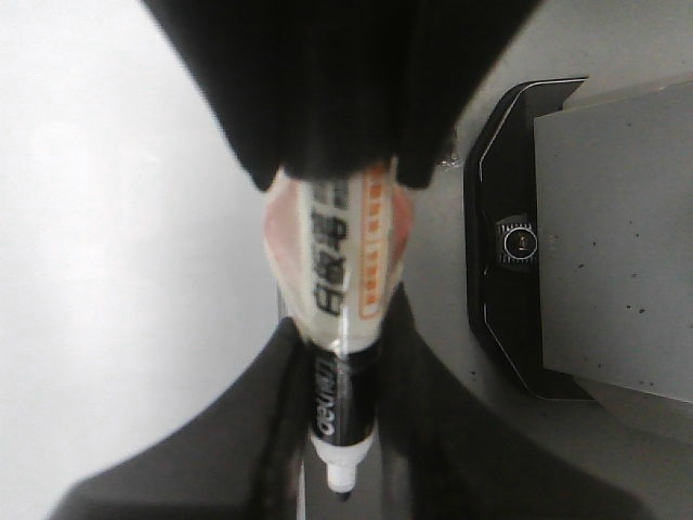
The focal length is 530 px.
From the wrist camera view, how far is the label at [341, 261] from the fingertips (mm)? roughly 39 millimeters
